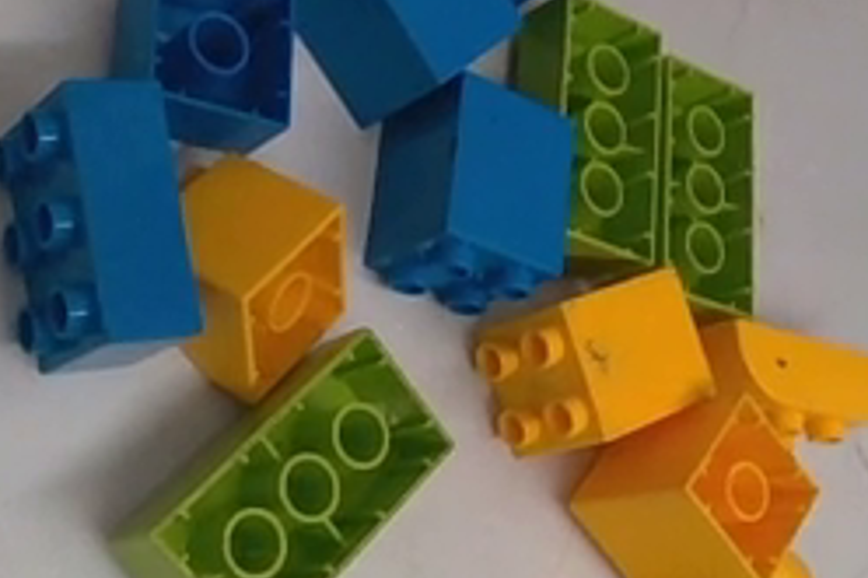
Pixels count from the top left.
Turn the photo upside down with a half-turn. Is the lime green brick at x=708, y=110 then to the left or right of the blue brick at x=96, y=246?
(a) left
(b) right
=> a
If the camera were focused on the lime green brick at x=708, y=110, would switching to the blue brick at x=96, y=246 mean focusing nearer?
(a) no
(b) yes
=> b
If you swept your gaze across the photo from one side edge to the other, which edge, left or right, should you start from to reach the lime green brick at x=708, y=110 as late as possible?
(a) right
(b) left
=> b
Is the sign of range_to(the lime green brick at x=708, y=110) minus range_to(the blue brick at x=96, y=246) negative or positive?
(a) negative
(b) positive
=> b
Suppose the blue brick at x=96, y=246 and a cup placed at the exact middle of the image trade positions. Which way does the cup travel, left or right?
(a) right
(b) left
=> b
